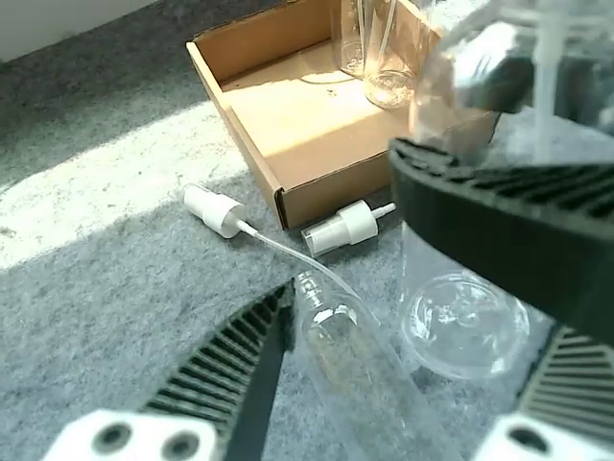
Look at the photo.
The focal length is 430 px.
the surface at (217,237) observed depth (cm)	27.0
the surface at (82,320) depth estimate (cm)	25.1
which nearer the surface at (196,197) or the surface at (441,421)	surface at (441,421)
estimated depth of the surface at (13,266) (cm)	27.2
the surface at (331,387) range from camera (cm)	22.2
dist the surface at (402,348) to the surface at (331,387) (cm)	4.3
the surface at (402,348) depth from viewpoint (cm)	22.9
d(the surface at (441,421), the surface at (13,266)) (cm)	26.6
